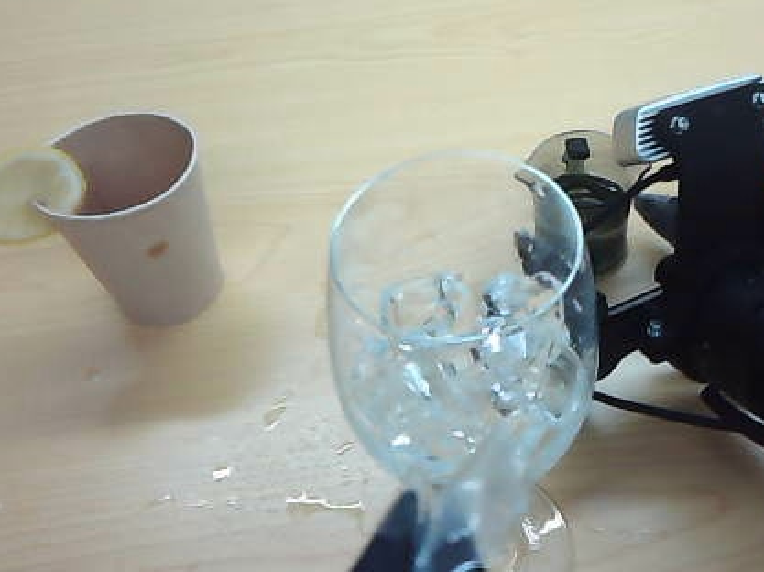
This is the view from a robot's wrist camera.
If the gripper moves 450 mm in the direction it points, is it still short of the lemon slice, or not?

No.

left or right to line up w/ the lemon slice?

It's left for the lemon slice.

